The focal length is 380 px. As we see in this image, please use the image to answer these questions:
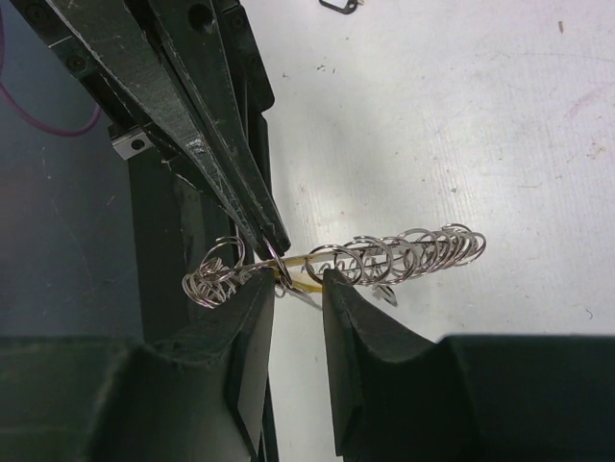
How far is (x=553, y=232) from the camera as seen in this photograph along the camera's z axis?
347 millimetres

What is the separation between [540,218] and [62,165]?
0.590m

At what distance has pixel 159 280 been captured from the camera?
46.2 centimetres

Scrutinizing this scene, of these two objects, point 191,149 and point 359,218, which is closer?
point 191,149

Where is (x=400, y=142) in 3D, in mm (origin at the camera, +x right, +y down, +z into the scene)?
(99, -90, 394)

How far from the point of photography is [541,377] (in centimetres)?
3.1

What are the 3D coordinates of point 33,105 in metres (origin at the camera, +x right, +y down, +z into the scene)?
(-0.399, -0.182, 0.548)

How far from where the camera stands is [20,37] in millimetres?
567

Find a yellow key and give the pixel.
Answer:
[317, 288]

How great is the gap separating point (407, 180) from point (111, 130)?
0.290 meters

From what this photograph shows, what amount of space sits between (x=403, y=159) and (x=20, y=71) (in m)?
0.577

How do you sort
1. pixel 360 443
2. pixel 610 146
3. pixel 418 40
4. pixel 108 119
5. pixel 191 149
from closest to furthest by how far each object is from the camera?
1. pixel 360 443
2. pixel 191 149
3. pixel 610 146
4. pixel 418 40
5. pixel 108 119

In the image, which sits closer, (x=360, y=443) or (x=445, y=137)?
(x=360, y=443)

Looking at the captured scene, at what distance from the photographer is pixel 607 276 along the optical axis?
0.333 metres

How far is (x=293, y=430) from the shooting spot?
1.316ft

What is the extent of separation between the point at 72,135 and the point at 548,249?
0.596 m

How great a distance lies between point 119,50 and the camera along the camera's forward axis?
0.383ft

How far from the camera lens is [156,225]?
46.9 cm
